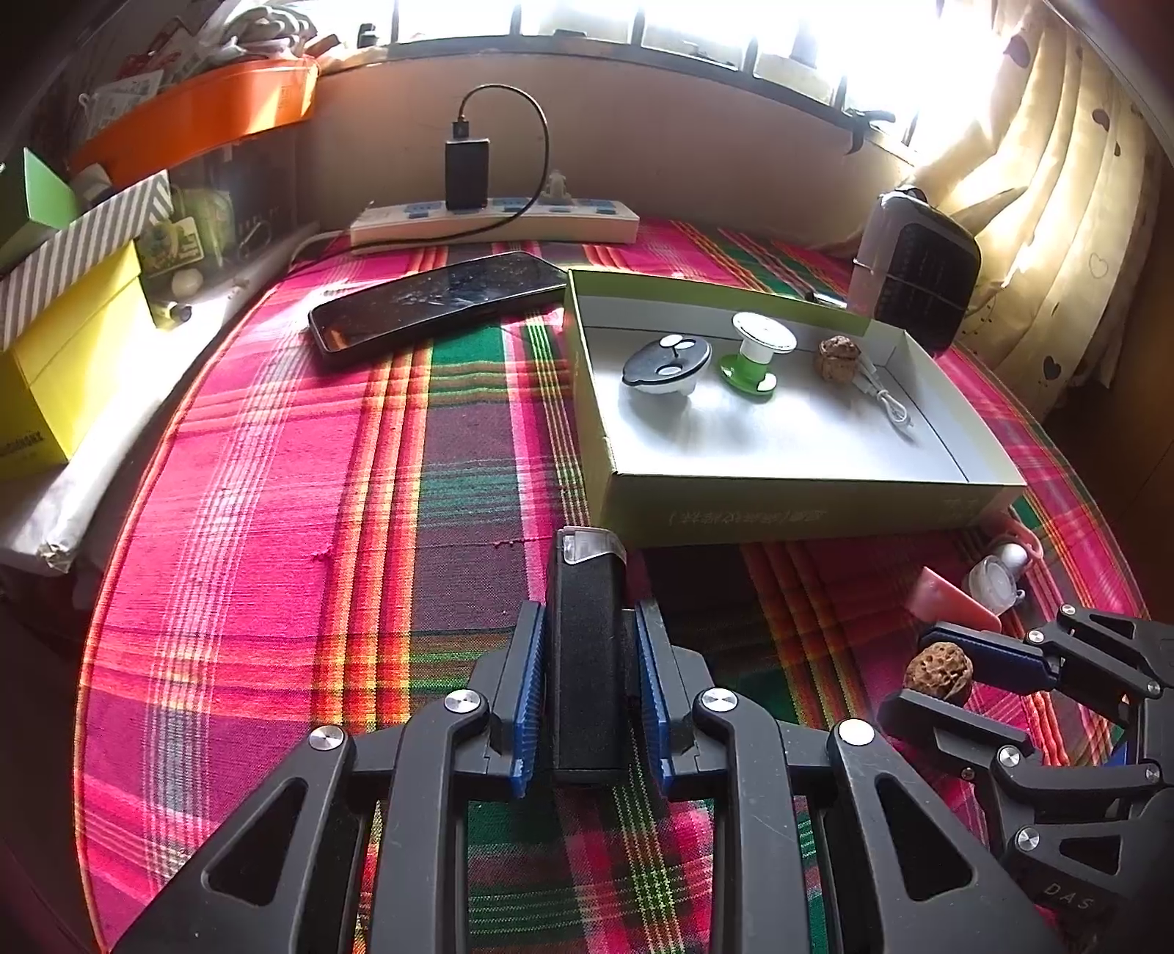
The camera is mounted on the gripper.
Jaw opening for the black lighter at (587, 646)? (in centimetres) 1.7
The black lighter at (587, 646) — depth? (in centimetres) 10.1
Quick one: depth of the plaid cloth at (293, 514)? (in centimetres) 14.4
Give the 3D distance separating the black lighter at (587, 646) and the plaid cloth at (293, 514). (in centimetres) 12.1
